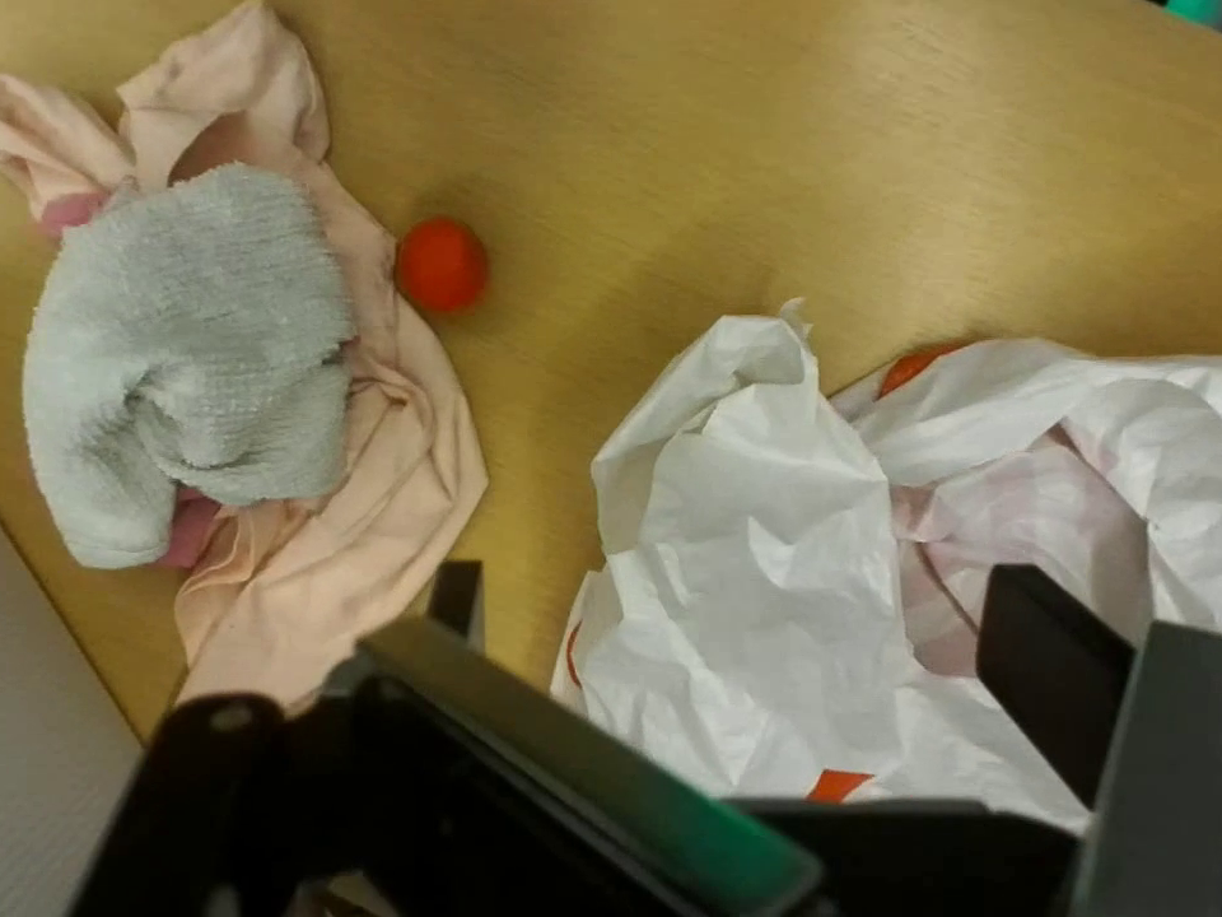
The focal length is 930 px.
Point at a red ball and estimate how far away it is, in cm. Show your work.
Position in the image: (439, 250)
Edges: (441, 217), (441, 311)
Span in the image = 311 - 217 = 94 px
Physical span ≈ 4.6 cm
Distance = focal length × physical span / span in the image = 930 × 4.6 / 94 = 45.5 cm
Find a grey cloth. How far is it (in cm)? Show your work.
Position in the image: (185, 373)
Edges: (24, 404), (353, 323)
Span in the image = √((353 - 24)² + (404 - 323)²) = 339 px
Physical span ≈ 13.5 cm
Distance = focal length × physical span / span in the image = 930 × 13.5 / 339 = 37.0 cm
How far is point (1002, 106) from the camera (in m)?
0.450
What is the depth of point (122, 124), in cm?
48.8
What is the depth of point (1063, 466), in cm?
44.4
